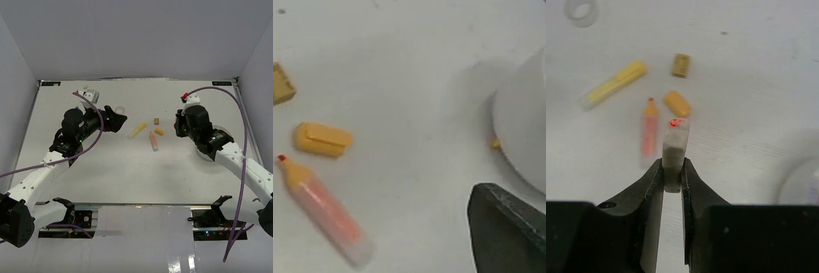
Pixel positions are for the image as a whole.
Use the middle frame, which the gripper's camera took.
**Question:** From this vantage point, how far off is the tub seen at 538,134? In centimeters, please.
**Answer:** 50.9 cm

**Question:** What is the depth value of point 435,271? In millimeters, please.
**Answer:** 463 mm

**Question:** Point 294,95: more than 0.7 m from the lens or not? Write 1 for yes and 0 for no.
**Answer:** 0

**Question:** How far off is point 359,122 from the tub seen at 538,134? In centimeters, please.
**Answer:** 15.9 cm

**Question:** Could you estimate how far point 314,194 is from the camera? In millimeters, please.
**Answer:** 421 mm

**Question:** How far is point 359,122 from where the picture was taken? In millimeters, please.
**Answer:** 492 mm

